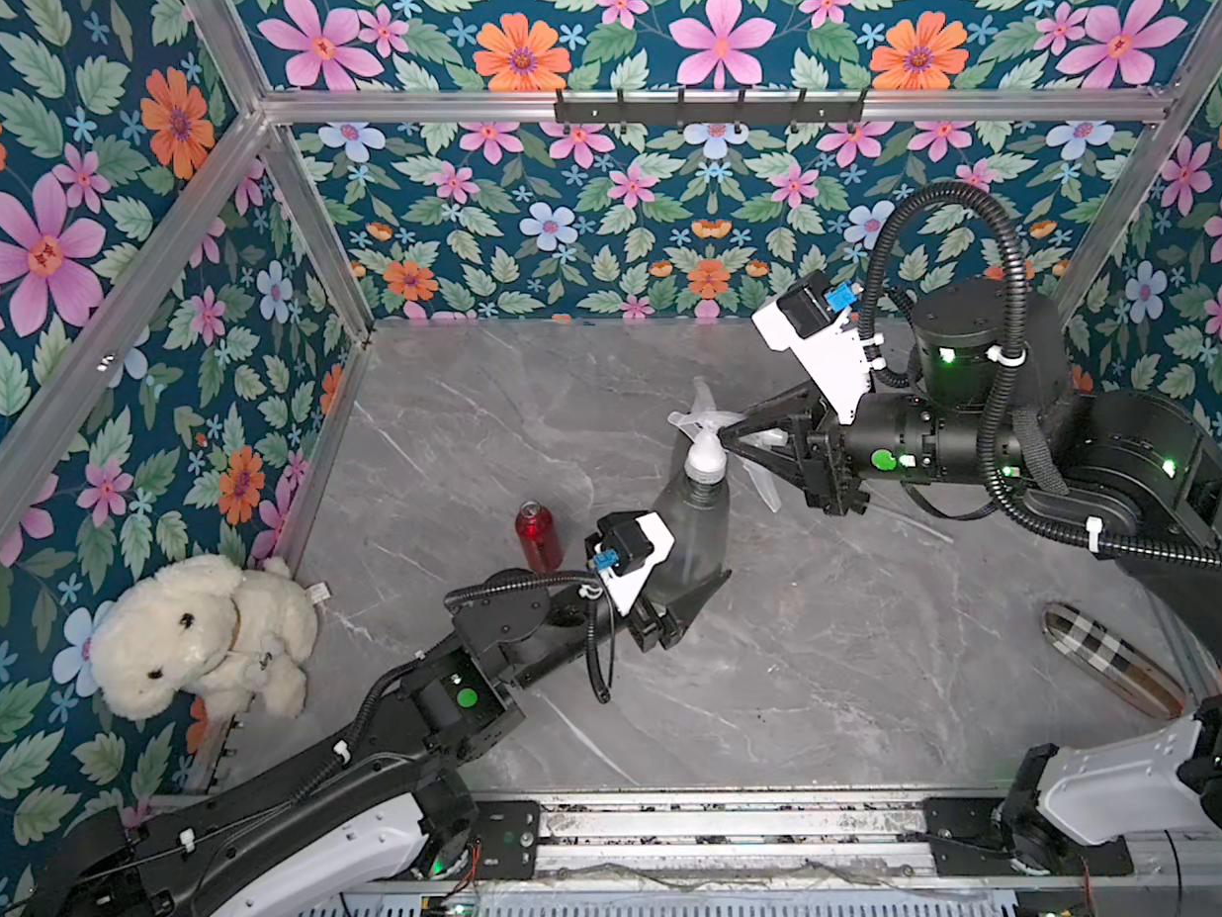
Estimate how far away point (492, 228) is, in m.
1.119
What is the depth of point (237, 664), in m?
0.789
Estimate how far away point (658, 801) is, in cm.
78.3
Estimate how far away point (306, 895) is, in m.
0.549
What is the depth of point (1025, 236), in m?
1.140
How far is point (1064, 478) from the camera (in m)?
0.377
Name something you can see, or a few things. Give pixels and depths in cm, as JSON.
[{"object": "small red object", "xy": [536, 524], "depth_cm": 88.0}, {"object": "striped oblong case", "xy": [1071, 630], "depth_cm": 86.1}, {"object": "cream plush teddy bear", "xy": [231, 639], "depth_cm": 77.0}, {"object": "metal base rail", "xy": [514, 837], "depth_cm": 75.2}]
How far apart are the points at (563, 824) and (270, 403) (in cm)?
68.2
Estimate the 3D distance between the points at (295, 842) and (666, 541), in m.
0.319
